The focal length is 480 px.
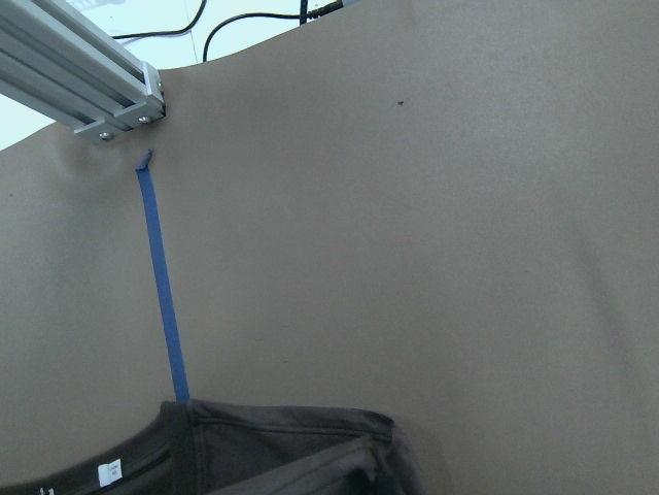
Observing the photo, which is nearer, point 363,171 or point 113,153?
point 363,171

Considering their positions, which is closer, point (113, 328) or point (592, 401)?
point (592, 401)

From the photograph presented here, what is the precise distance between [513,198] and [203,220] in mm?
200

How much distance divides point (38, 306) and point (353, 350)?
0.790 ft

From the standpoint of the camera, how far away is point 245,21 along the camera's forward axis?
456 mm

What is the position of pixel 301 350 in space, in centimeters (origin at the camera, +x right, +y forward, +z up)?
(-1.8, 29.5, -6.5)

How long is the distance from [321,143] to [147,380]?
19.6 cm

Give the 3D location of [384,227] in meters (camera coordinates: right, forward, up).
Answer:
(0.033, 0.293, 0.011)

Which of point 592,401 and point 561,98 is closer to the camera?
point 592,401

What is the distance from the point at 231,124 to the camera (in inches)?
13.08

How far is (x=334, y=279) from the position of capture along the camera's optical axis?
296 mm

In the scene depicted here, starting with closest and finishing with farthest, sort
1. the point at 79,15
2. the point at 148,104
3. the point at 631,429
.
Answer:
the point at 631,429 → the point at 79,15 → the point at 148,104

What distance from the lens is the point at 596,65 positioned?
0.274 m

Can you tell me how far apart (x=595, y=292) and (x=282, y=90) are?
0.755 feet

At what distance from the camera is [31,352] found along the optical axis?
34.8 cm

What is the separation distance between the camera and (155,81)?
33.6 centimetres

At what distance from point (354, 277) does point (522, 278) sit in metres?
0.096

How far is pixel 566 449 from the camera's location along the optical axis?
0.250 m

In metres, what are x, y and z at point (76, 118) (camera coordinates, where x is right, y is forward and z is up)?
(-0.171, 0.321, 0.086)

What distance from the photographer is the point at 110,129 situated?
340 mm

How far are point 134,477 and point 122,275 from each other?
5.29 inches

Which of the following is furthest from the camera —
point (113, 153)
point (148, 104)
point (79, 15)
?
point (113, 153)

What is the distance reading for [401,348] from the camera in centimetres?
27.9
